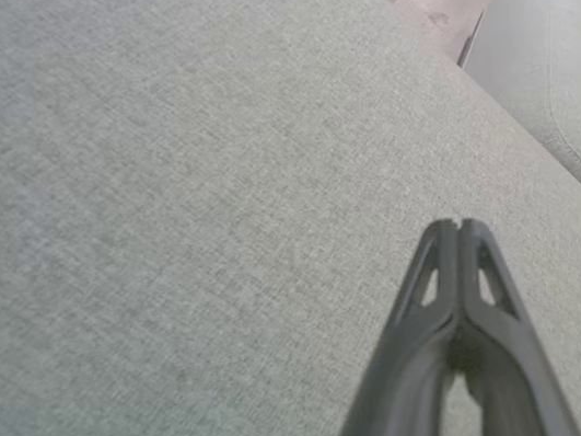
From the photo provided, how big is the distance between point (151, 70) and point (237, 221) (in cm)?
6.6

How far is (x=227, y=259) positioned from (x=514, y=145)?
25.4 centimetres

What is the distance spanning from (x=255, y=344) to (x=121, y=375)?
3.6 cm

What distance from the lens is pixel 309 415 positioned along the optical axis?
0.540 feet

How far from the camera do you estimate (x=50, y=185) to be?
0.557 ft

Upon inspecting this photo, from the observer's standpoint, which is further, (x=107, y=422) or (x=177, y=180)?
(x=177, y=180)

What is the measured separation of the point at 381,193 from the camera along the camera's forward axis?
0.233m

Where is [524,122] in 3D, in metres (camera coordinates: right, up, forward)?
(0.282, 0.119, 0.610)

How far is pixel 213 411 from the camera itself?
15.5 centimetres

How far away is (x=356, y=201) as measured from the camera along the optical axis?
0.732ft

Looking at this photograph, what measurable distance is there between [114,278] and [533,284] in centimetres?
18.9

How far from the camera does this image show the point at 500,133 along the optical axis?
0.352 metres

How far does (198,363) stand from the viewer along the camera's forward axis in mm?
160

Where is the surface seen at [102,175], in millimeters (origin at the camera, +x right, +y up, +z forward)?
(-53, 13, 178)

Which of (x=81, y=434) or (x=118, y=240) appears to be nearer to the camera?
(x=81, y=434)

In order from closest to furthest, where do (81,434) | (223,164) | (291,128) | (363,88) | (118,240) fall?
(81,434)
(118,240)
(223,164)
(291,128)
(363,88)

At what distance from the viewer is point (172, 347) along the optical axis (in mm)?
159

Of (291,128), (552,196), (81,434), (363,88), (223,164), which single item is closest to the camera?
(81,434)

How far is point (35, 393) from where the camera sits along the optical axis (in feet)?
0.464

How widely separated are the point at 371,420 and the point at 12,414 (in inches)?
4.02

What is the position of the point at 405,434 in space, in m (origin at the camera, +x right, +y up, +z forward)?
(0.013, -0.025, 0.061)

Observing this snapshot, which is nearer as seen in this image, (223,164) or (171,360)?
(171,360)

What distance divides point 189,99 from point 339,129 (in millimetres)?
65
